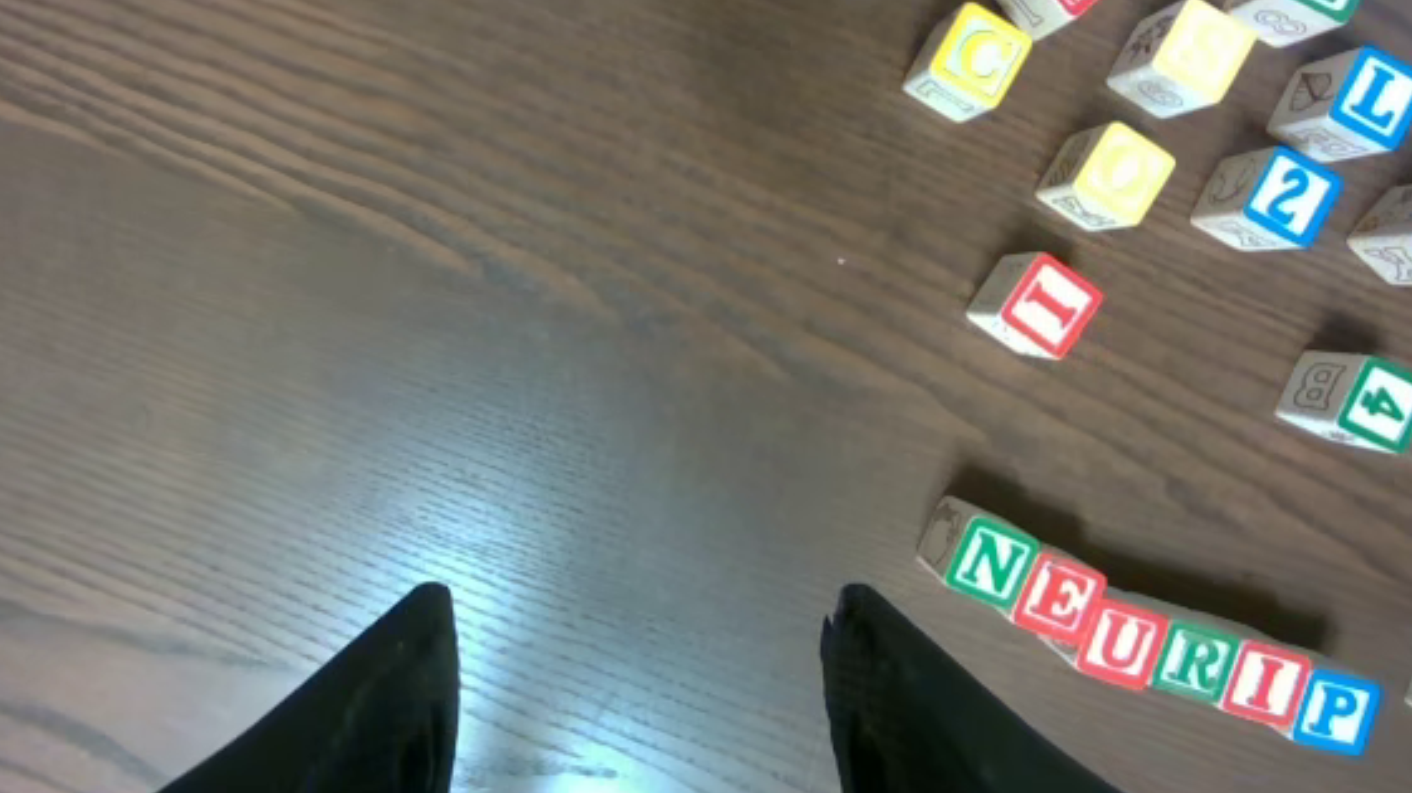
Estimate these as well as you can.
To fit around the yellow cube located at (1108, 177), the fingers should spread 3.8 cm.
